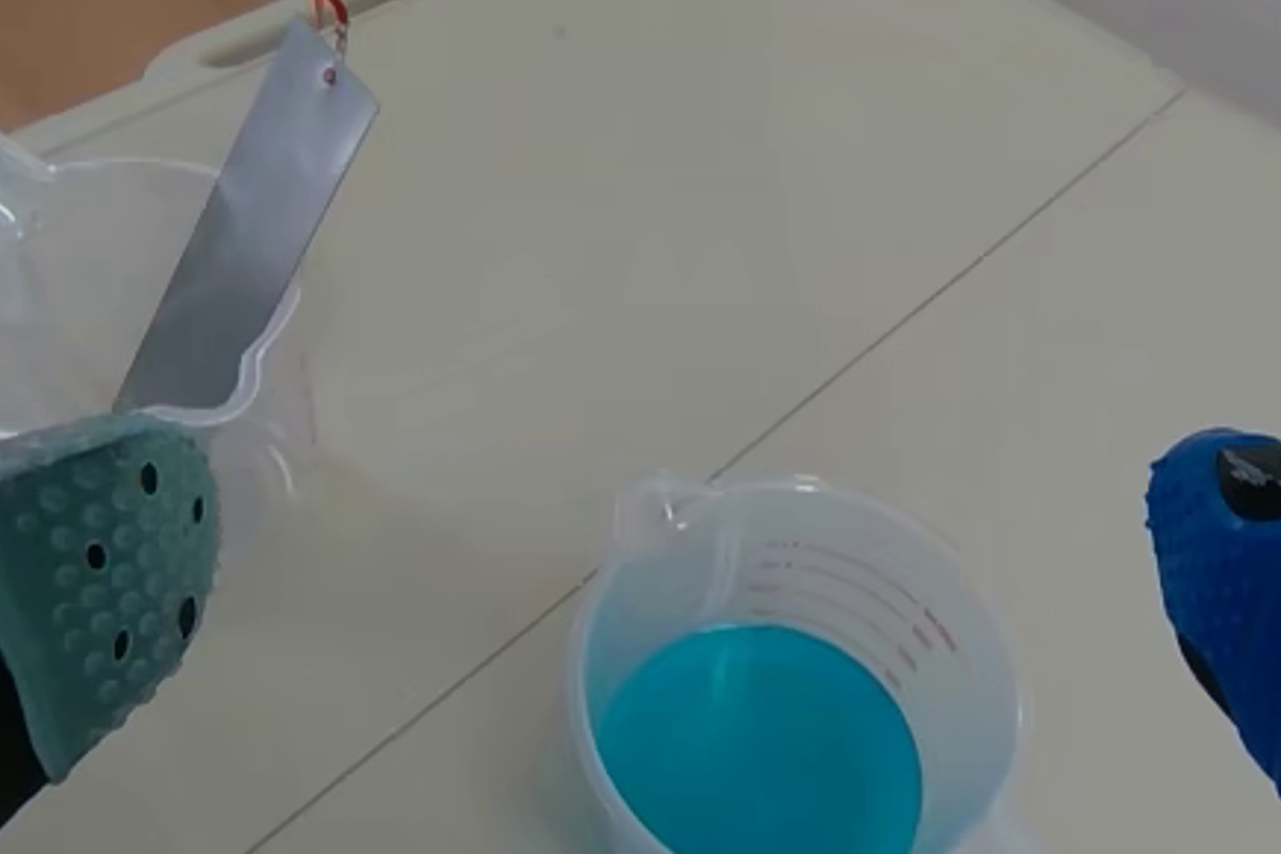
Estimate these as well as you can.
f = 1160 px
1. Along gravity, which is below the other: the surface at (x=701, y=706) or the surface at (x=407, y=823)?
surface at (x=407, y=823)
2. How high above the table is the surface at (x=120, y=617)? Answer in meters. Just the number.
0.198
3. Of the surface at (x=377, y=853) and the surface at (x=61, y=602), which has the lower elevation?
surface at (x=377, y=853)
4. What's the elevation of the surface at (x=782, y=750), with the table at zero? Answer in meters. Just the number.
0.017
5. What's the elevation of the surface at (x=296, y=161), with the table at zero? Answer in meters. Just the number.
0.103
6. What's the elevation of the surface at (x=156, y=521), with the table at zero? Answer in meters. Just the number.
0.200
